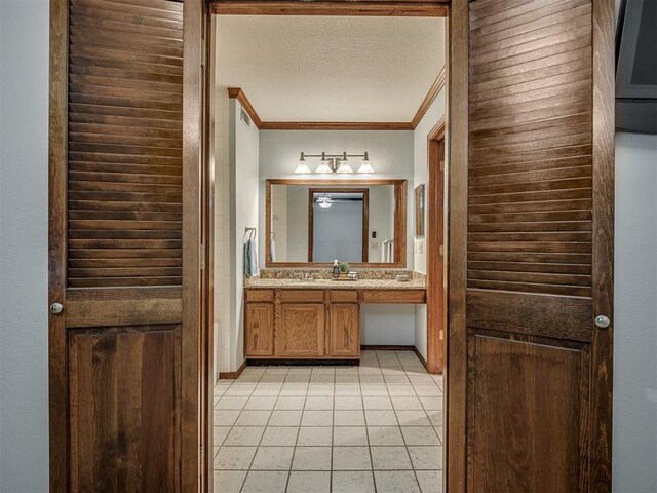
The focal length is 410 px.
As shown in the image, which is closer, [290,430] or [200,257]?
[200,257]

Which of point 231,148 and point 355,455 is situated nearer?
point 355,455

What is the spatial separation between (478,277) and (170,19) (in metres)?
1.45

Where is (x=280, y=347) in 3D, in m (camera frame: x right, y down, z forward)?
(-0.46, 0.97, 3.90)

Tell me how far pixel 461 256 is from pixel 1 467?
179 centimetres

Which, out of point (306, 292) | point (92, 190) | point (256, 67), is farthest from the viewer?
point (306, 292)

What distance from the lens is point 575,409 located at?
1326 millimetres

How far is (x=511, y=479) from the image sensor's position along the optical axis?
141cm

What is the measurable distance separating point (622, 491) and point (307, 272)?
11.3 feet

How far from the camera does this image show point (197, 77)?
148 cm

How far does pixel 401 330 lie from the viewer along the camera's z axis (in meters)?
4.52

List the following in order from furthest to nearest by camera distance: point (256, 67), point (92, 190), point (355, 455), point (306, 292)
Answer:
1. point (306, 292)
2. point (256, 67)
3. point (355, 455)
4. point (92, 190)

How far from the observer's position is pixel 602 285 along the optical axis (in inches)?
50.7

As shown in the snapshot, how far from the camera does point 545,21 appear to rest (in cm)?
136

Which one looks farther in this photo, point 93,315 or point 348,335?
point 348,335

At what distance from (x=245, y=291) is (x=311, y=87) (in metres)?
1.93

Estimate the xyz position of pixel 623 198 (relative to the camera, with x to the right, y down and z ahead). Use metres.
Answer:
(0.95, -0.15, 1.31)

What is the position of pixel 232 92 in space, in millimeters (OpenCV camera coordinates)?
(-830, -1327, 3512)

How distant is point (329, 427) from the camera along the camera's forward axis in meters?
2.61

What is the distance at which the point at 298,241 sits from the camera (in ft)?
14.9

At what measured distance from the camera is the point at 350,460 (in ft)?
7.27

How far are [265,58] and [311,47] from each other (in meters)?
0.38

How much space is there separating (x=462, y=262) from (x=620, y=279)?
0.49 m
